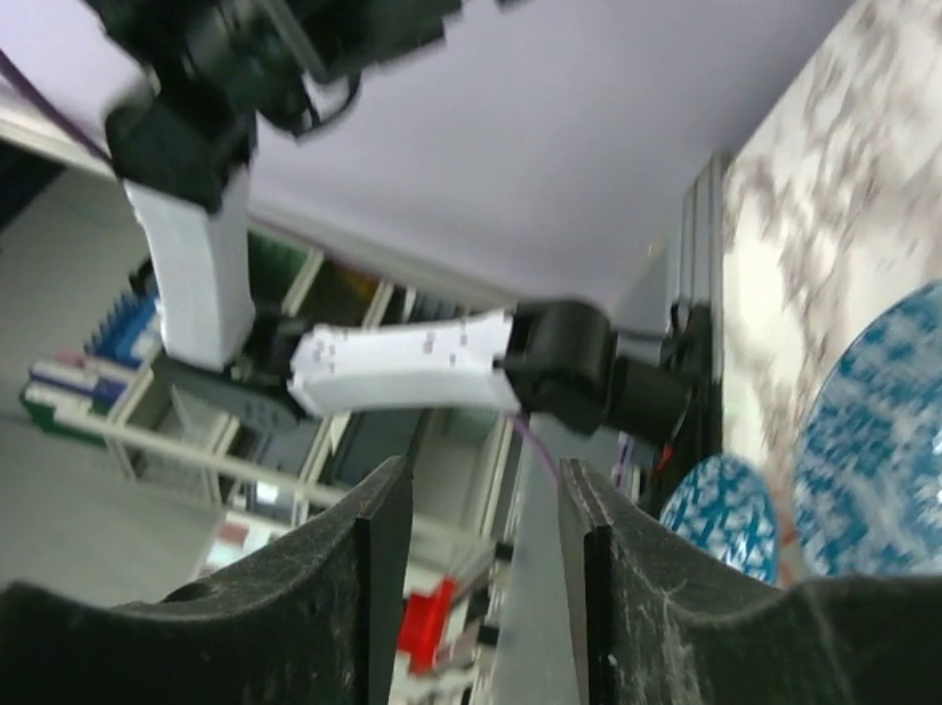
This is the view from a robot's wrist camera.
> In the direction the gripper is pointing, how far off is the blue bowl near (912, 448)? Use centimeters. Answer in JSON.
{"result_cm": 5.4}
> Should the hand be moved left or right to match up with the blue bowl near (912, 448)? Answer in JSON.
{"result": "right"}
